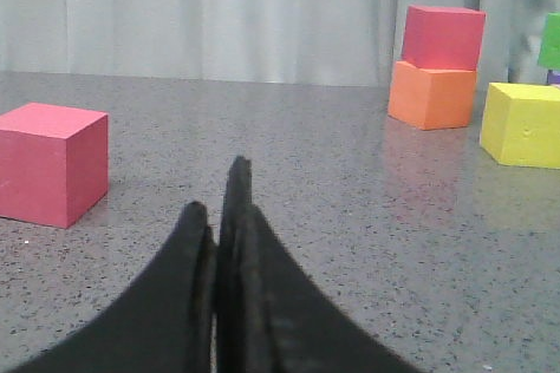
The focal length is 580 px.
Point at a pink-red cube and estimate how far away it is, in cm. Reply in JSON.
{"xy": [46, 163], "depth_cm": 35.8}
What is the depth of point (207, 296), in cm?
9.6
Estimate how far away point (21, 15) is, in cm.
77.5
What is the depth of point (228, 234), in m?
0.12
